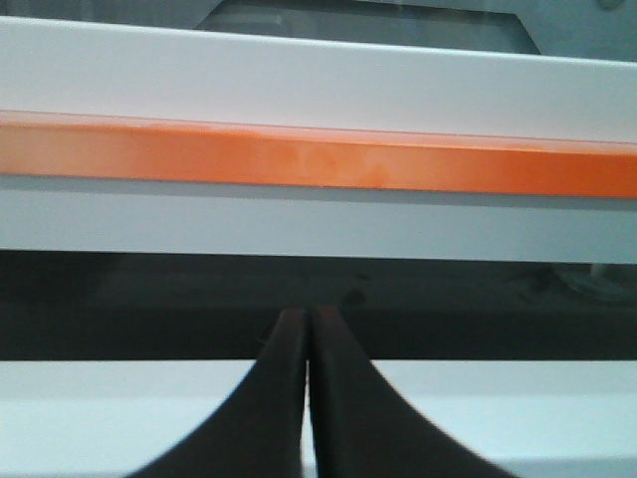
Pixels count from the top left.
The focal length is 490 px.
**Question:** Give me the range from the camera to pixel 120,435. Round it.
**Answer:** I'd estimate 21 centimeters.

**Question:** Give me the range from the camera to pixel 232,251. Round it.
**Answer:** I'd estimate 24 centimeters.

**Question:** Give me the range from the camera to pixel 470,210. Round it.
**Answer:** I'd estimate 24 centimeters.

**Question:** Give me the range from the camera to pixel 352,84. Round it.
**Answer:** I'd estimate 22 centimeters.

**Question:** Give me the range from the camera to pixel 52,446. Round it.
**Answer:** I'd estimate 21 centimeters.

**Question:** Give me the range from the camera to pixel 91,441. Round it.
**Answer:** I'd estimate 21 centimeters.

